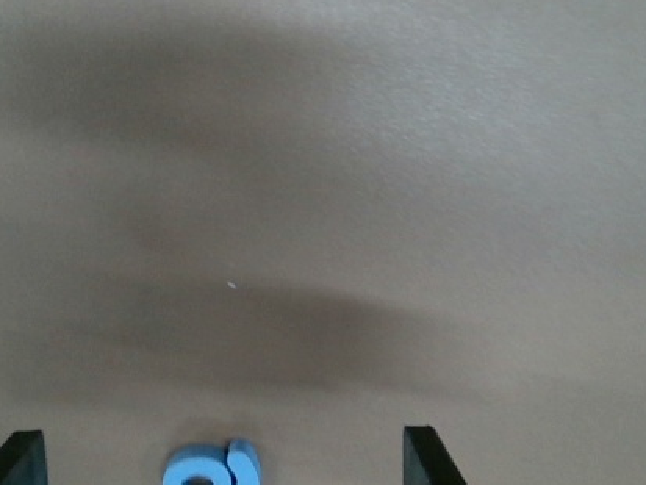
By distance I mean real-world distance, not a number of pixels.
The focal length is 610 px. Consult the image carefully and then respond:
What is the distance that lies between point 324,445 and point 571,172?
12.0 cm

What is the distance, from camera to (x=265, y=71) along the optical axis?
0.580ft

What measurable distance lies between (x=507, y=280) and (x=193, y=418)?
0.375 feet

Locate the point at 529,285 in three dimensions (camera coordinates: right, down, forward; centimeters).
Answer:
(6.6, 1.4, 20.1)

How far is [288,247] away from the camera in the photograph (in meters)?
0.193

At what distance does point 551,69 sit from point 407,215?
0.060 metres

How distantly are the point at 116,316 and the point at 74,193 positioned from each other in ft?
0.141

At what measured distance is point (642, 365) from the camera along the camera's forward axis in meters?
0.211

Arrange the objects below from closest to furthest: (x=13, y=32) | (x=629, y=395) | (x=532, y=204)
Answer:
(x=13, y=32)
(x=532, y=204)
(x=629, y=395)

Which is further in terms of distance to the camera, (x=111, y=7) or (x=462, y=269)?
(x=462, y=269)

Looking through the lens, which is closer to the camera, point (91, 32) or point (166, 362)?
point (91, 32)

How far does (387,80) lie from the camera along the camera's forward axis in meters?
0.180

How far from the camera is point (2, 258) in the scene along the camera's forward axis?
0.187 meters

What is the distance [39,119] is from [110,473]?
0.125m

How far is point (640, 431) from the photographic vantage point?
0.218 m

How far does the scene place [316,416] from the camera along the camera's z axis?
0.210 meters

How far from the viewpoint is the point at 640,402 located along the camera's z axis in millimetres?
215

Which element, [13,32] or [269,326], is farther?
[269,326]

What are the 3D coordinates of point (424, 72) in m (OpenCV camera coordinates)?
(0.030, -0.050, 0.180)

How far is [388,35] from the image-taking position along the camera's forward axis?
0.176m

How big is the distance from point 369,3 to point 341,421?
0.135 meters

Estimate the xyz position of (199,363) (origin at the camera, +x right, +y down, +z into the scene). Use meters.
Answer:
(-0.042, 0.041, 0.202)

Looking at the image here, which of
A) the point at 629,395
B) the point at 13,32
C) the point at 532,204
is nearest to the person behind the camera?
the point at 13,32
